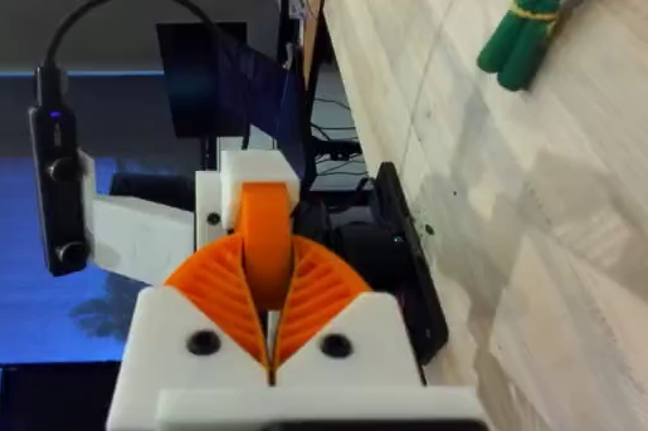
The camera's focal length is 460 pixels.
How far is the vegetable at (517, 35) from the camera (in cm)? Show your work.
Real size ≈ 3.0 cm
Opposite edges: (499, 24), (545, 52)
Size in the image = √((545 - 499)² + (52 - 24)²) = 54 px
Distance from the camera = focal length × real size / size in the image = 460 × 3.0 / 54 = 25.6 cm
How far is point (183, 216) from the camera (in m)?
0.313
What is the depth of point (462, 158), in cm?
34.4
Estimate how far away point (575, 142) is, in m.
0.233
